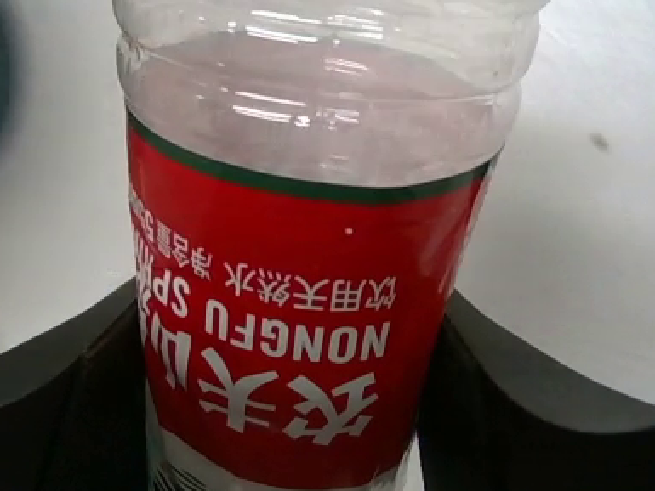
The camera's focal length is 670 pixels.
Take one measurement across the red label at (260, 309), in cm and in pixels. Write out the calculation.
Actual size: about 4.5 cm
Endpoints: (139, 294), (436, 331)
Size in the image = sqrt((436 - 139)^2 + (331 - 294)^2) = 299 px
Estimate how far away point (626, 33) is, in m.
0.310
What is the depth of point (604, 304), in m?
0.322
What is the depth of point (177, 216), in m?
0.085
